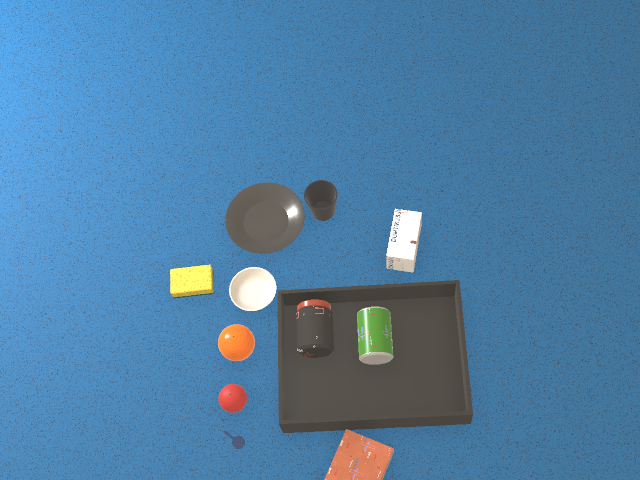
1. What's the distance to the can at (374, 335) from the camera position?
Its depth is about 2.04 metres.
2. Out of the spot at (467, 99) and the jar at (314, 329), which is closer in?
The jar at (314, 329), by the look of it.
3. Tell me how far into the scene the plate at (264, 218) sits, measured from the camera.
Approximately 2.27 metres.
